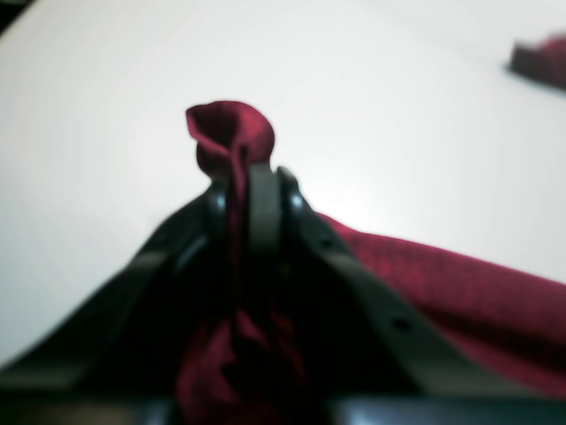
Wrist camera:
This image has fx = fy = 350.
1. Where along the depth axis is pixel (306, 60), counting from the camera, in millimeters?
Approx. 238 millimeters.
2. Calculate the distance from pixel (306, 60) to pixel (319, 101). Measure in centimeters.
Approx. 4.0 centimeters.
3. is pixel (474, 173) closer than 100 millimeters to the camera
No.
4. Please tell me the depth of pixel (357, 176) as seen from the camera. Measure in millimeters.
Approx. 190 millimeters.
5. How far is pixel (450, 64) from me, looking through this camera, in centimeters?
Approx. 24.0 centimeters.
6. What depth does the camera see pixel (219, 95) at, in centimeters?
Approx. 21.7 centimeters.
